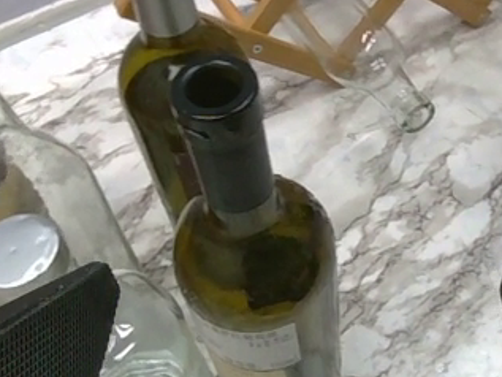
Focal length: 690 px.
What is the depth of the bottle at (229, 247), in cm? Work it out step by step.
Physical size ≈ 7.0 cm
Opposite edges: (172, 250), (334, 242)
Size in pixels = sqrt((334 - 172)^2 + (250 - 242)^2) = 162 px
Distance from the camera = focal length * physical size / size in pixels = 690 * 7.0 / 162 = 29.8 cm
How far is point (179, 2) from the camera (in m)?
0.32
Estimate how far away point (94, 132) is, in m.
0.59
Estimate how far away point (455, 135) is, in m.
0.58
